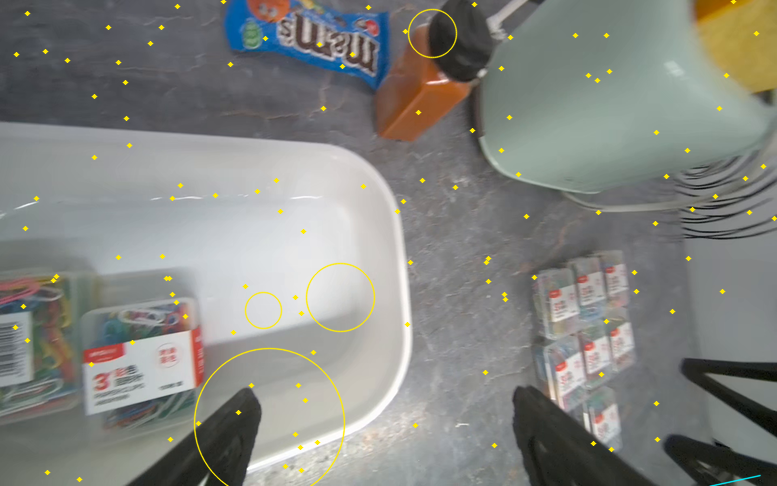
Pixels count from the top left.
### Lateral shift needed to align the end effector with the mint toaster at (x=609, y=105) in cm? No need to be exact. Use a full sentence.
The lateral offset of the mint toaster at (x=609, y=105) from the gripper fingertips is 16 cm right.

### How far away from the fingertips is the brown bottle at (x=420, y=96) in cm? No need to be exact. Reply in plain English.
Straight-line range from the fingertips to the brown bottle at (x=420, y=96): 18 cm.

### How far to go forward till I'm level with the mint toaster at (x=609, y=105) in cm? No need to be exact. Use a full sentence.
Moving straight along its axis, the tool tip reaches the level of the mint toaster at (x=609, y=105) after 15 cm.

